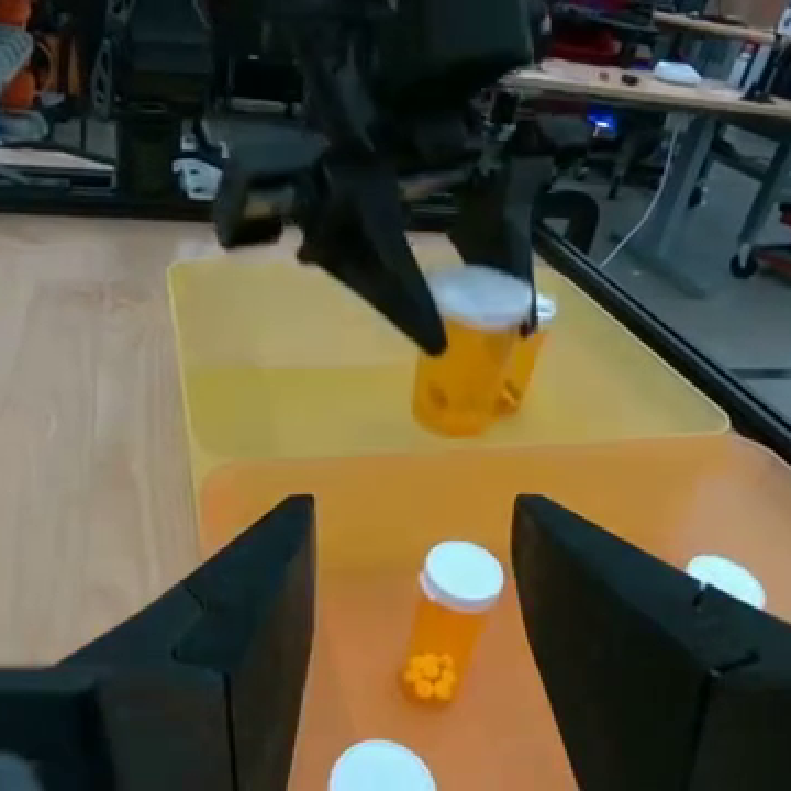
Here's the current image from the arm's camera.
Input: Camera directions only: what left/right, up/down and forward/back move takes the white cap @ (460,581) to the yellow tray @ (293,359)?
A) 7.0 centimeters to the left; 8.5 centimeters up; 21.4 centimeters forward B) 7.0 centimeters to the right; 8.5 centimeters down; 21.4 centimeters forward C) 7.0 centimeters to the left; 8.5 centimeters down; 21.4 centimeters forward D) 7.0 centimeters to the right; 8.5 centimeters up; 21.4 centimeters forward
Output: A) 7.0 centimeters to the left; 8.5 centimeters up; 21.4 centimeters forward
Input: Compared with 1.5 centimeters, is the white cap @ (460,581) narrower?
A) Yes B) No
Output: B) No
